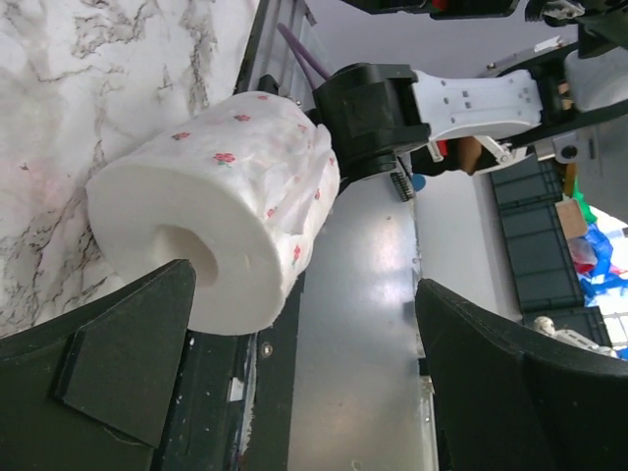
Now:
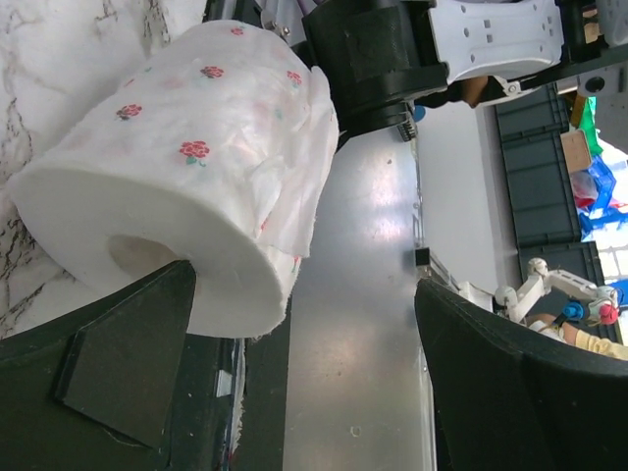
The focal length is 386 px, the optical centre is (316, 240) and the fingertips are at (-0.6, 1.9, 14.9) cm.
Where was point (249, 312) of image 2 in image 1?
[254, 300]
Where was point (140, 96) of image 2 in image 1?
[189, 129]
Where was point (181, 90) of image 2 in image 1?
[218, 126]
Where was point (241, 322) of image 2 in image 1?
[247, 313]
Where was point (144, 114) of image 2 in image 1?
[191, 137]
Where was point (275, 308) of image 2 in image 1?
[276, 293]
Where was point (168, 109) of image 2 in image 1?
[208, 135]
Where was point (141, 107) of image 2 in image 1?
[189, 133]
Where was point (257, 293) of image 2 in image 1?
[262, 277]
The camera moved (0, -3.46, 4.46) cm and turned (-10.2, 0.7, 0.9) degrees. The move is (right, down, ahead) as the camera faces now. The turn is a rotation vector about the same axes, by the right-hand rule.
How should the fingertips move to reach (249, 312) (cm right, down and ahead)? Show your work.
Match in image 1: (254, 300)
Lens distortion: small
With the camera's turn undone = (254, 300) rotated by (10.2, -0.7, -0.9) degrees = (250, 232)
Disparity in y = 232 − 312 = -80 px
Pixels from centre = 232 − 240 = -8 px
Depth = (focal length × move down − pixels from centre × move ahead) / disparity = (386 × (-3.46) − (-8) × 4.46) / (-80) = (-1335.56 − (-35.68)) / (-80) = -1299.88 / (-80) = 16.2 cm
Right of the camera = (x − centre x) × depth / focal length = (249 − 316) × 16.2 / 386 = -2.8 cm
Down from the camera = (y − centre y) × depth / focal length = (312 − 240) × 16.2 / 386 = 3.0 cm
From the fingertips = (right, down, depth) − fingertips = (-2.8, 3.0, 16.2) − (-0.6, 1.9, 14.9) = (-2.2, 1.1, 1.3) cm
Would closing now pinch that exact spot? maybe
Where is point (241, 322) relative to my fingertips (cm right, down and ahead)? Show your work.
Match in image 1: (247, 313)
Lens distortion: small
With the camera's turn undone = (247, 313) rotated by (10.2, -0.7, -0.9) degrees = (244, 245)
Disparity in y = 245 − 322 = -77 px
Pixels from centre = 245 − 240 = 5 px
Depth = (focal length × move down − pixels from centre × move ahead) / disparity = (386 × (-3.46) − 5 × 4.46) / (-77) = (-1335.56 − 22.3) / (-77) = -1357.86 / (-77) = 17.6 cm
Right of the camera = (x − centre x) × depth / focal length = (241 − 316) × 17.6 / 386 = -3.4 cm
Down from the camera = (y − centre y) × depth / focal length = (322 − 240) × 17.6 / 386 = 3.7 cm
From the fingertips = (right, down, depth) − fingertips = (-3.4, 3.7, 17.6) − (-0.6, 1.9, 14.9) = (-2.8, 1.8, 2.7) cm
Would closing now pinch that exact spot? no
